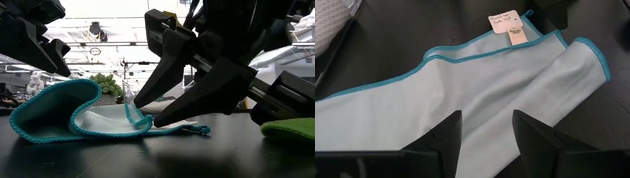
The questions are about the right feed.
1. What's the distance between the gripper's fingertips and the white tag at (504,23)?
~19.9 cm
